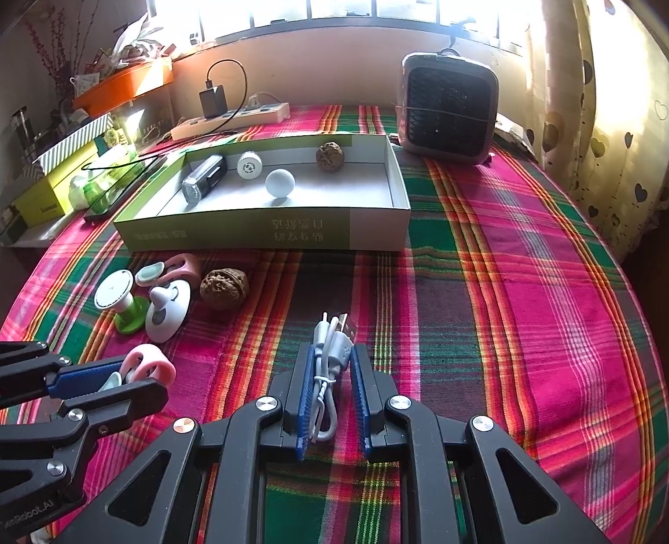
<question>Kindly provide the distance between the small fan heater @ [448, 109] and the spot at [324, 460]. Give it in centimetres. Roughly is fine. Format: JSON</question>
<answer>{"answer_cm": 32}</answer>
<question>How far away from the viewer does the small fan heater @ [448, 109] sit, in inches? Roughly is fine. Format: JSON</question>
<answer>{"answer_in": 9}</answer>
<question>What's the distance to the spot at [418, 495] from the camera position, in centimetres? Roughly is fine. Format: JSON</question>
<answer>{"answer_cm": 4}</answer>
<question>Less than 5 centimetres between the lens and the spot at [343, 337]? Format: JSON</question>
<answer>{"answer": false}</answer>
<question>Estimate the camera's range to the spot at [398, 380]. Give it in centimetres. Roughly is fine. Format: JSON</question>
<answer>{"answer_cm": 12}</answer>
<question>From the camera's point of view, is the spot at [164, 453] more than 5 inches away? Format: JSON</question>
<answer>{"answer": false}</answer>
